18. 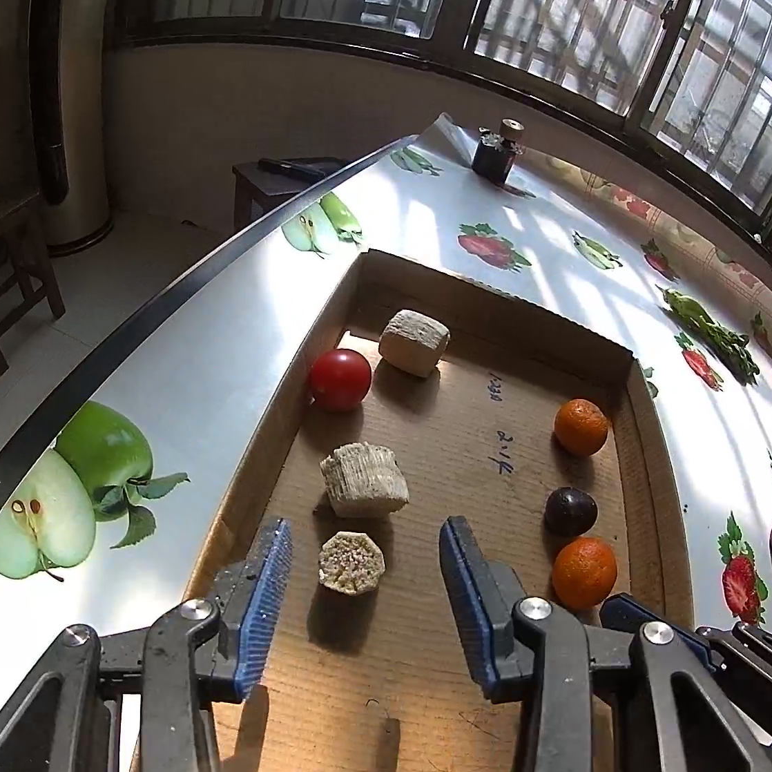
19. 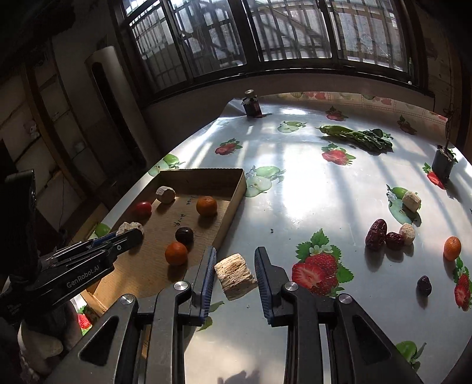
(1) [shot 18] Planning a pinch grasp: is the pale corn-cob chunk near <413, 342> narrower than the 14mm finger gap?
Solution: no
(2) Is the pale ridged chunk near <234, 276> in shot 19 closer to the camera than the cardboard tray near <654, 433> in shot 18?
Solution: yes
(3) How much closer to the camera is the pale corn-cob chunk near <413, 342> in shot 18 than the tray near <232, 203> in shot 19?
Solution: 39mm
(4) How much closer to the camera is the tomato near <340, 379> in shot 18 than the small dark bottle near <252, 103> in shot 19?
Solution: 367mm
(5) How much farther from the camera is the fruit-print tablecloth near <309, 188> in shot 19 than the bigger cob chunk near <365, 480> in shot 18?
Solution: 116mm
